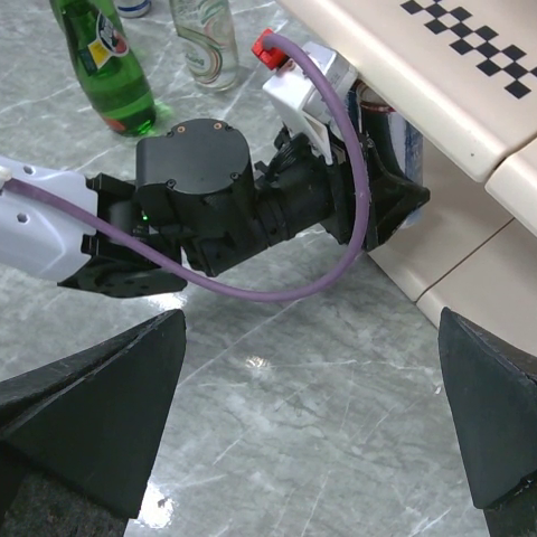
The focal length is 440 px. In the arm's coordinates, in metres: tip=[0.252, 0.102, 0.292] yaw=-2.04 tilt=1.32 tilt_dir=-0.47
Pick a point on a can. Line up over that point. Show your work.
Can: at (397, 140)
Going straight down, the gripper lands at: (317, 418)
Gap right in the image ~ 0.065 m
Gap up in the image ~ 0.204 m
Image right, in the arm's axes = (cos(yaw), sin(yaw)) = (cos(-2.04), sin(-2.04)) = (-0.452, -0.892)
Image up, in the arm's axes = (-sin(yaw), cos(yaw)) = (0.892, -0.452)
Move = gap right * image right + gap up * image up = 0.065 * (-0.452, -0.892) + 0.204 * (0.892, -0.452) = (0.153, -0.150) m
New position = tip + move = (0.252, 0.102) + (0.153, -0.150) = (0.405, -0.048) m
Length of the move = sqrt(0.153**2 + (-0.150)**2) = 0.214 m
Lined up to begin with (within 0.02 m)? 0.214 >= 0.02, so no
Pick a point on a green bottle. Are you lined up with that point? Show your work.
Green bottle: at (109, 72)
Going straight down, the gripper lands at: (317, 418)
Gap right in the image ~ -0.219 m
Gap up in the image ~ 0.323 m
Image right, in the arm's axes = (cos(yaw), sin(yaw)) = (cos(-2.04), sin(-2.04)) = (-0.452, -0.892)
Image up, in the arm's axes = (-sin(yaw), cos(yaw)) = (0.892, -0.452)
Move = gap right * image right + gap up * image up = -0.219 * (-0.452, -0.892) + 0.323 * (0.892, -0.452) = (0.387, 0.049) m
New position = tip + move = (0.252, 0.102) + (0.387, 0.049) = (0.639, 0.151) m
Length of the move = sqrt(0.387**2 + 0.049**2) = 0.390 m
Lined up (within 0.02 m)? 0.390 >= 0.02, so no
